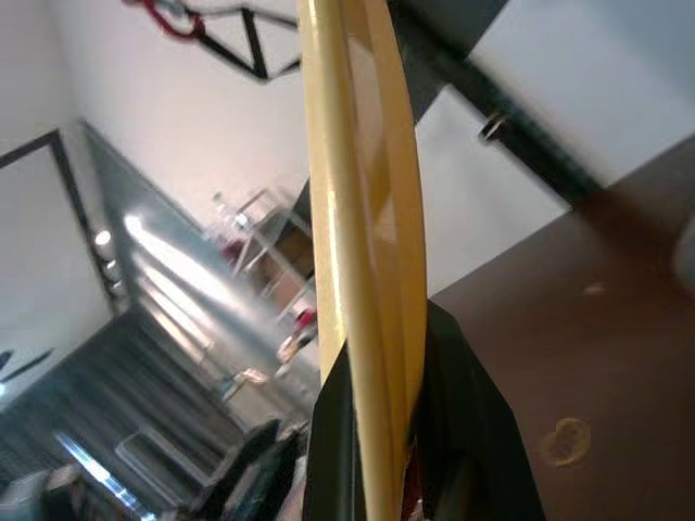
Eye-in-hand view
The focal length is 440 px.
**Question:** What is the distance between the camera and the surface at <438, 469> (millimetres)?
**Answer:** approx. 66 mm

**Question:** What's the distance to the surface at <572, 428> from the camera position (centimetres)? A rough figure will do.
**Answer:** approx. 32 cm

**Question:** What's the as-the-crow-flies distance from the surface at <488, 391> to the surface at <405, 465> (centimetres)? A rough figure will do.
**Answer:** approx. 2 cm

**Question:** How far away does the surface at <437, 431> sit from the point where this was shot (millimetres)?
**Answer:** approx. 68 mm

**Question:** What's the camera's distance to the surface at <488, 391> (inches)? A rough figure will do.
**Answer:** approx. 3 in

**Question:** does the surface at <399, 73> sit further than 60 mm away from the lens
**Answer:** yes

